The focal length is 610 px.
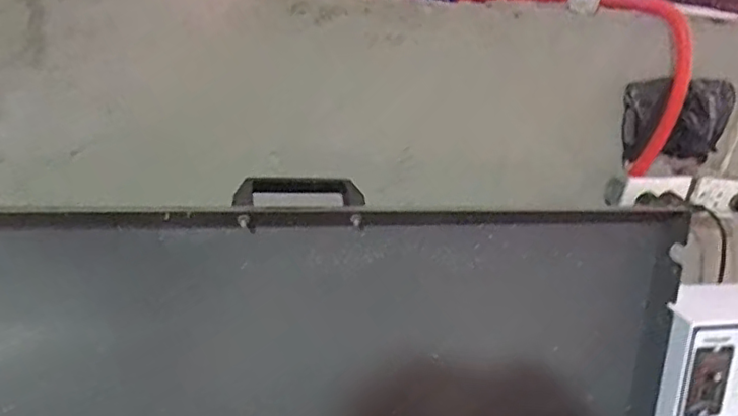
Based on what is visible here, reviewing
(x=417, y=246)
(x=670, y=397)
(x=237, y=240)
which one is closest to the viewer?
(x=237, y=240)

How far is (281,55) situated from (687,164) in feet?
2.233

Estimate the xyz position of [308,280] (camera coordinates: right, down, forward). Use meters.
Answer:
(-0.064, 0.077, 0.649)

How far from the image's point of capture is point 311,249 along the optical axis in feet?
2.083

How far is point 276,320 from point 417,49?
372mm

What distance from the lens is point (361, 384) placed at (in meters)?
0.701

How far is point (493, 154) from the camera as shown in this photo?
0.876 metres

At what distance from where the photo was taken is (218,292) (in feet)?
2.064

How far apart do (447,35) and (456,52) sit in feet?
0.084

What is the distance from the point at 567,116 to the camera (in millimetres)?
881

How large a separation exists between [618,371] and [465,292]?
0.232 meters

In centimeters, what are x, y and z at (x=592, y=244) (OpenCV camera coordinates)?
(26.8, 4.3, 73.4)

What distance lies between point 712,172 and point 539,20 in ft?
1.323

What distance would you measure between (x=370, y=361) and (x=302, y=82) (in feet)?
1.090

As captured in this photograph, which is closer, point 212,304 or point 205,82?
point 212,304

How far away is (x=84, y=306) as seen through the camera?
60.0 cm

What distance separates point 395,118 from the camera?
788mm

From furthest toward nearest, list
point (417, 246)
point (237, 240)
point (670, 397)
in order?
point (670, 397) > point (417, 246) > point (237, 240)

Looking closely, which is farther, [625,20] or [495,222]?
[625,20]

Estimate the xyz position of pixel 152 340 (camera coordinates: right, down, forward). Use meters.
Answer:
(-0.220, 0.135, 0.628)

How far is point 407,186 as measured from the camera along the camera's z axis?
0.850 meters

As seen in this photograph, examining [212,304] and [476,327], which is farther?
[476,327]

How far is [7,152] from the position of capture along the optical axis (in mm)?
658
